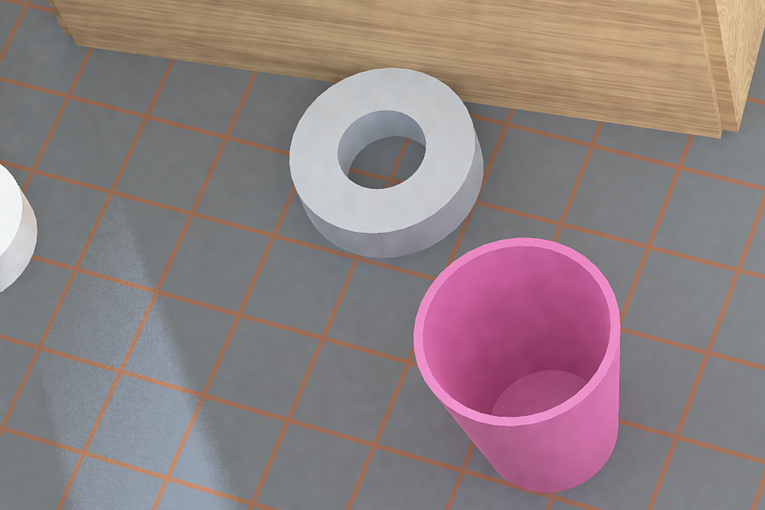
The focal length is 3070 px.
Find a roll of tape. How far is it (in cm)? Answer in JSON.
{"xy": [404, 204], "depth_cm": 107.3}
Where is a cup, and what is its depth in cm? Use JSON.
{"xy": [526, 358], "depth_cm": 104.3}
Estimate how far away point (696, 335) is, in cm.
105.0
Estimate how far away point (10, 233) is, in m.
1.098
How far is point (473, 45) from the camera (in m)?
1.070
